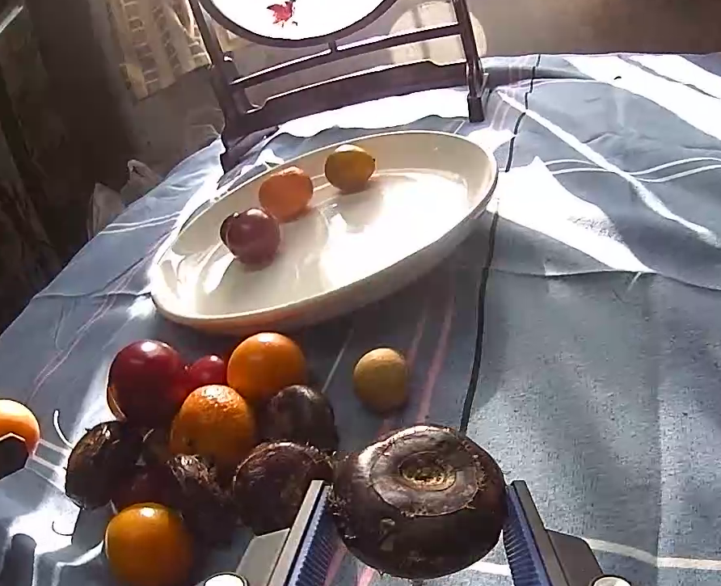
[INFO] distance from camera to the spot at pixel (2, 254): 208.5 cm
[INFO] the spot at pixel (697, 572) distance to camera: 10.9 cm
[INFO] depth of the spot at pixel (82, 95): 149.7 cm
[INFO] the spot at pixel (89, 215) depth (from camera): 133.3 cm
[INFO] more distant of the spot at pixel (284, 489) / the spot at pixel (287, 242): the spot at pixel (287, 242)
